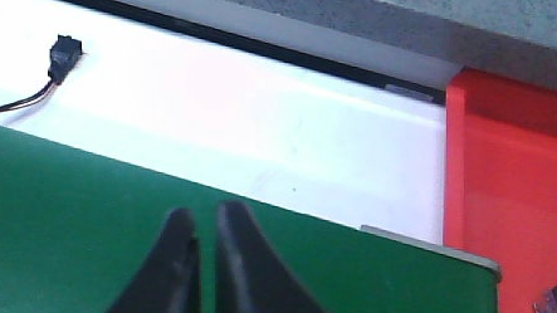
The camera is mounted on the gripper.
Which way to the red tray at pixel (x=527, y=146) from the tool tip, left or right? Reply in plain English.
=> The side of the gripper that the red tray is on is the right.
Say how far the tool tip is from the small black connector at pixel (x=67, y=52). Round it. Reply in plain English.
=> The gap between the jaw tips and the small black connector at pixel (x=67, y=52) is about 39cm.
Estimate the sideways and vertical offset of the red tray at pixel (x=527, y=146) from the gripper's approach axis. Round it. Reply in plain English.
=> The sideways and vertical offset from the gripper's axis to the red tray at pixel (x=527, y=146) is 25cm to the right and 14cm down.
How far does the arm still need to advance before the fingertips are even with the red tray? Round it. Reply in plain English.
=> For the fingertips to be even with the red tray, the arm must advance 34cm.
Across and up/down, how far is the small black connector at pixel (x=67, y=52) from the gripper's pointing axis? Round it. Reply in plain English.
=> The sideways and vertical offset from the gripper's axis to the small black connector at pixel (x=67, y=52) is 11cm to the left and 8cm down.
